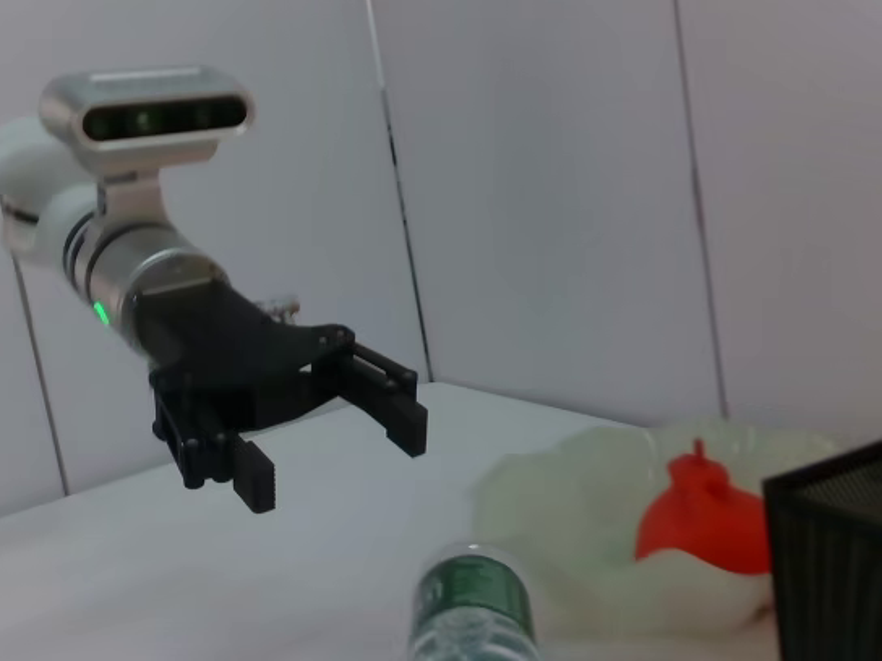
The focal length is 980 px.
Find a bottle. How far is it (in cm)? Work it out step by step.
Position in the image: (474, 613)
Edges: (414, 605), (529, 605)
Apparent size = 529 - 414 = 115 px
Actual size: about 5.3 cm
Depth = focal length * actual size / apparent size = 980 * 5.3 / 115 = 45.2 cm
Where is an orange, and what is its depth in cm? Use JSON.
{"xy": [691, 519], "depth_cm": 50.8}
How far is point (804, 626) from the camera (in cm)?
38.5
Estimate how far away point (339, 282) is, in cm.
104.9
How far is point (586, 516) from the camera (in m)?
0.62
